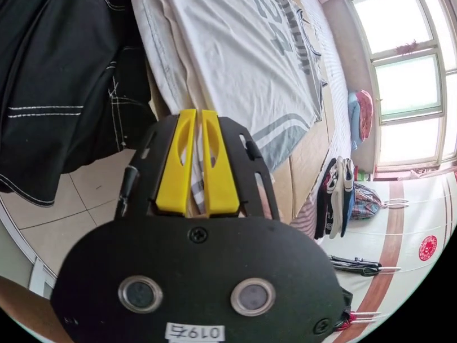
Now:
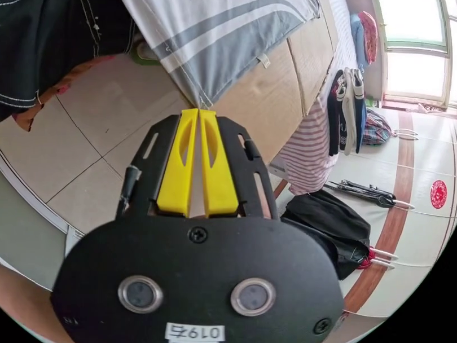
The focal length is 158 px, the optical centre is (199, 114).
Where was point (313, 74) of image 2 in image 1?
[308, 178]
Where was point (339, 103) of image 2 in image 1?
[329, 195]
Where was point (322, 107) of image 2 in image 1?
[312, 200]
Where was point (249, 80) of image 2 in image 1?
hidden
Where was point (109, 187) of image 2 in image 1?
hidden
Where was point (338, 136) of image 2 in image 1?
[325, 222]
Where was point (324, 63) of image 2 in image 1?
[319, 161]
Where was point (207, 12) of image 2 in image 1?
hidden
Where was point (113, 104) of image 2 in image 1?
[110, 163]
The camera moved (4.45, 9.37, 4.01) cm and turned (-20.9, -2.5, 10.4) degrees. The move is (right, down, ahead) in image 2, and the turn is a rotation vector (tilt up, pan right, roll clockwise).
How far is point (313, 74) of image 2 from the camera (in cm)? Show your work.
In image 1: (308, 178)
Lens distortion: too large to triangulate
Depth ≈ 37.8 cm
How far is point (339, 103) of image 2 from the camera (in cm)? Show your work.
In image 1: (329, 195)
Lens distortion: too large to triangulate
Depth ≈ 50.1 cm
